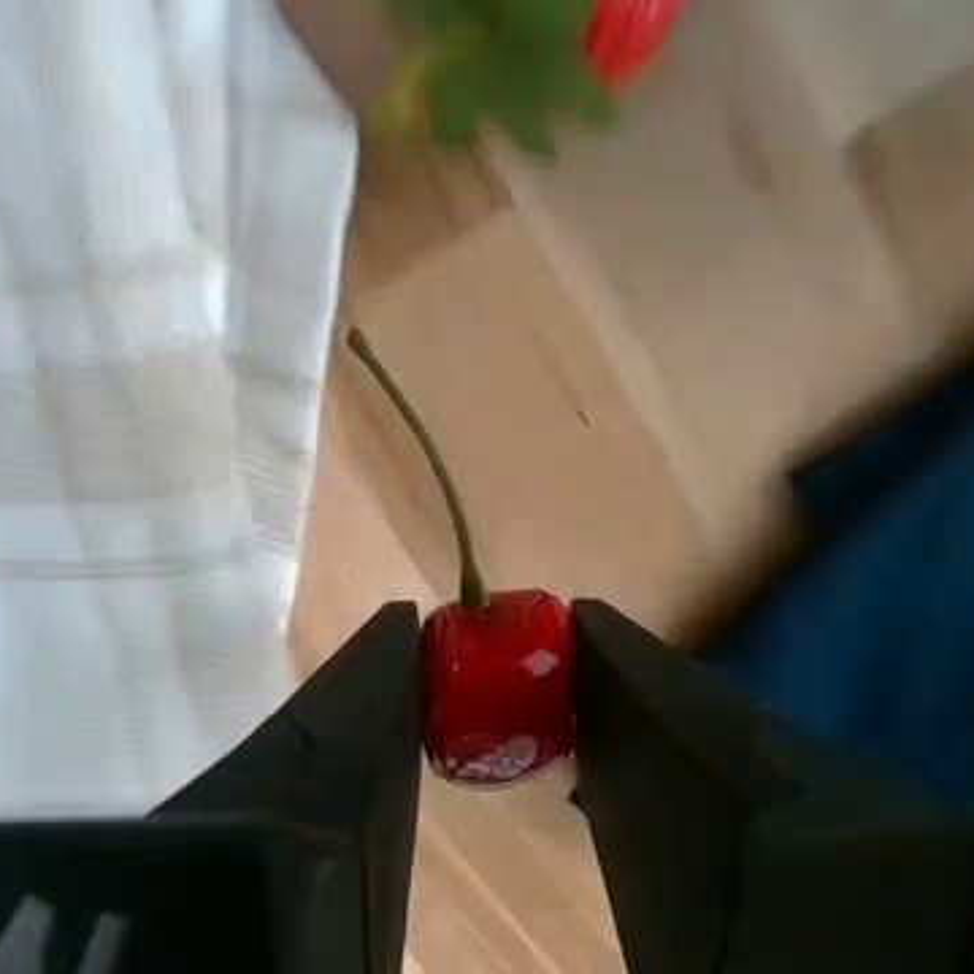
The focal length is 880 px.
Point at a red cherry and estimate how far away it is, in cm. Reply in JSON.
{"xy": [496, 653], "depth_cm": 9.2}
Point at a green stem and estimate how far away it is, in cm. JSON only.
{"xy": [472, 591], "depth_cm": 10.0}
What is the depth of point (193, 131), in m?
0.115
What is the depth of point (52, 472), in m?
0.124
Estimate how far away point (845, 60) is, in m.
0.128
